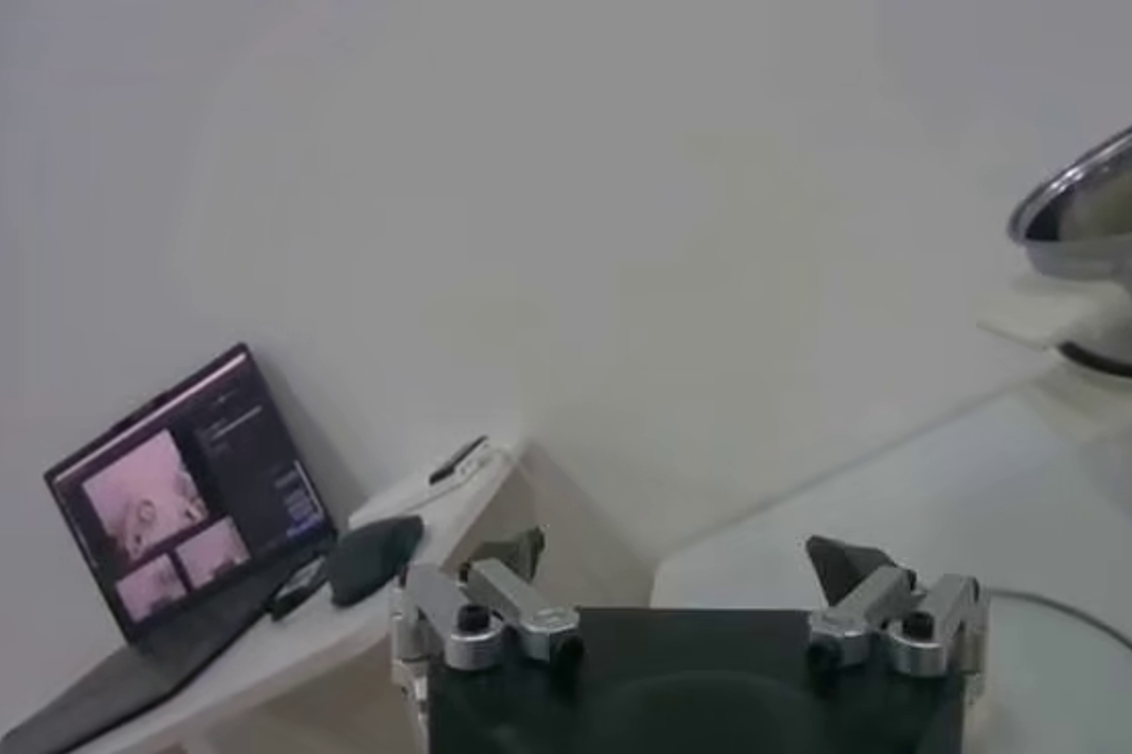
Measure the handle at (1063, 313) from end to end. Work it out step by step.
Physical size ≈ 7.7 cm
Edges: (984, 305), (1128, 321)
Apparent size = √((1128 - 984)² + (321 - 305)²) = 145 px
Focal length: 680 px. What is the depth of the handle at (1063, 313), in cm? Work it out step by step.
Depth = focal length · physical size / apparent size = 680 · 7.7 / 145 = 36.1 cm
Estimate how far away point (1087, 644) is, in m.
0.383
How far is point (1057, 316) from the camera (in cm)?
32.2
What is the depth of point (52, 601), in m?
0.909
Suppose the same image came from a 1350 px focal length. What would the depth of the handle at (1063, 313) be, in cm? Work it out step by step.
Depth = focal length · physical size / apparent size = 1350 · 7.7 / 145 = 71.7 cm
